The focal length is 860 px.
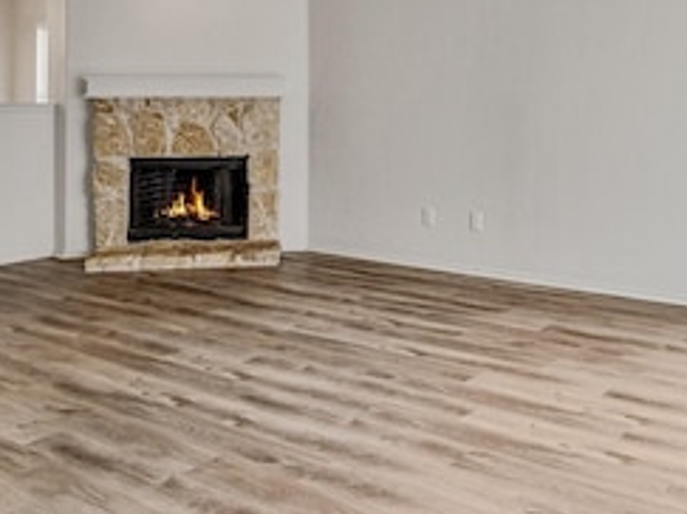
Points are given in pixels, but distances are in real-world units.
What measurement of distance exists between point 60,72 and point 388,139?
8.82 ft

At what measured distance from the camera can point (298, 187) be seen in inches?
287

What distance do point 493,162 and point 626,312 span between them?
4.90 feet

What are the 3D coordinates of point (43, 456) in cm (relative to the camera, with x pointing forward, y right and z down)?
(340, -107, 69)

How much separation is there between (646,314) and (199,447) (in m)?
2.88

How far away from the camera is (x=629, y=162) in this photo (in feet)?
17.7

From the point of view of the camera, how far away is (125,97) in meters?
6.78

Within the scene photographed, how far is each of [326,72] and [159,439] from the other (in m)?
4.16

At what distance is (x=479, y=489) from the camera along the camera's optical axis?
2998mm

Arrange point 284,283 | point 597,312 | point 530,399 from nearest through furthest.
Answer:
point 530,399
point 597,312
point 284,283

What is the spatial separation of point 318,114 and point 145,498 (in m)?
4.56

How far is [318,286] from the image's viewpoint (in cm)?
603

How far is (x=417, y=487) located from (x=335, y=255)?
4.18 m

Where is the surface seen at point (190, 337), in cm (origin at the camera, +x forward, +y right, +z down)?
(489, -80, 40)

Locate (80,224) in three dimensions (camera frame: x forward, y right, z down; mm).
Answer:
(7203, -2085, -308)

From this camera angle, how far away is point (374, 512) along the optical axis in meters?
2.88

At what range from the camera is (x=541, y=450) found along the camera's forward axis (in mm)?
3290

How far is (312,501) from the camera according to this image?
9.76 feet

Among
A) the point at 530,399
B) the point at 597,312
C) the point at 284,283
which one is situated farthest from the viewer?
the point at 284,283

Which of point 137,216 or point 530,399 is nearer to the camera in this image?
point 530,399

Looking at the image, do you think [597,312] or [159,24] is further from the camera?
[159,24]

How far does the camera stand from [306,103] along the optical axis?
7190 mm
